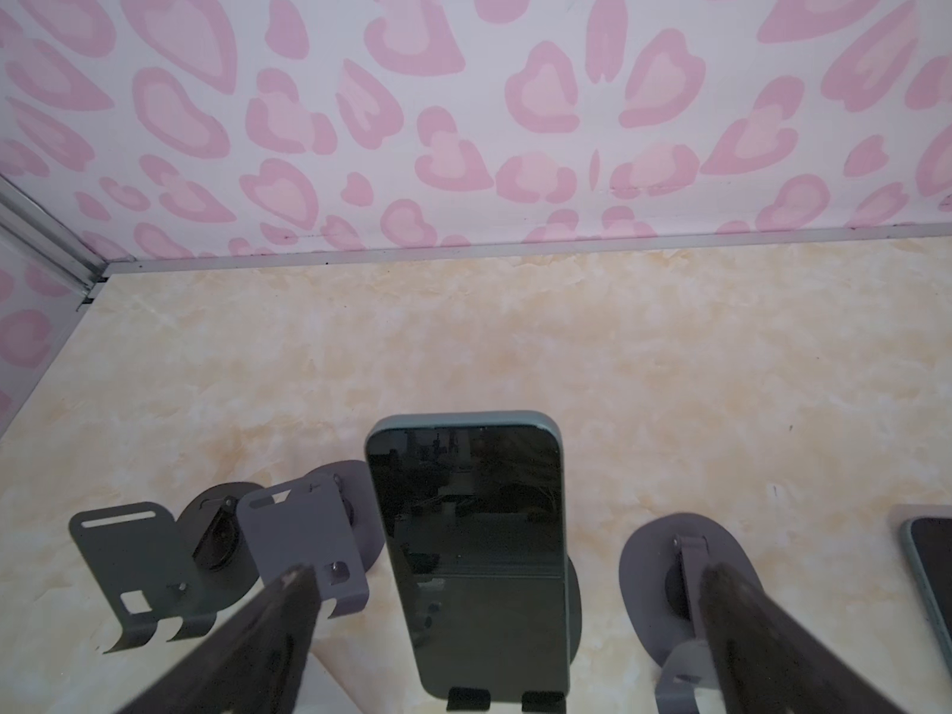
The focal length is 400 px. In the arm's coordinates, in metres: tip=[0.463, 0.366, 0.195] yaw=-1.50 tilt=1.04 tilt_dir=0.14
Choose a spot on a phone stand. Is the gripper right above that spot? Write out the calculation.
Phone stand: at (680, 544)
Where the gripper would land: (526, 605)
Gap right in the picture ≈ 0.090 m
Gap up in the picture ≈ 0.033 m
Picture right, in the arm's axes = (cos(yaw), sin(yaw)) = (cos(-1.50), sin(-1.50)) = (0.071, -0.997)
Picture up, in the arm's axes = (-sin(yaw), cos(yaw)) = (0.997, 0.071)
Move = gap right · picture right + gap up · picture up = 0.090 · (0.071, -0.997) + 0.033 · (0.997, 0.071) = (0.039, -0.087) m
Goal = tip + move = (0.463, 0.366) + (0.039, -0.087) = (0.502, 0.279) m
Length of the move = √(0.039² + (-0.087)²) = 0.095 m
Lined up (within 0.02 m)? 0.095 ≥ 0.02, so no
